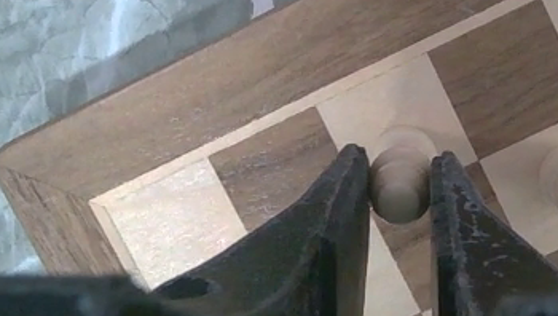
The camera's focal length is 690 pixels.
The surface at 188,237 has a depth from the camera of 7.5in.
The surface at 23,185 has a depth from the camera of 7.8in.
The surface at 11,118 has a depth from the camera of 8.7in.
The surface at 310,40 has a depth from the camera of 6.7in.
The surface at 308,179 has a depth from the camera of 7.0in.
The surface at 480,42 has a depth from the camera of 6.3in.
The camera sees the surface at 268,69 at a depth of 6.9in.
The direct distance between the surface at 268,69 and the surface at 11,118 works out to 3.5in.
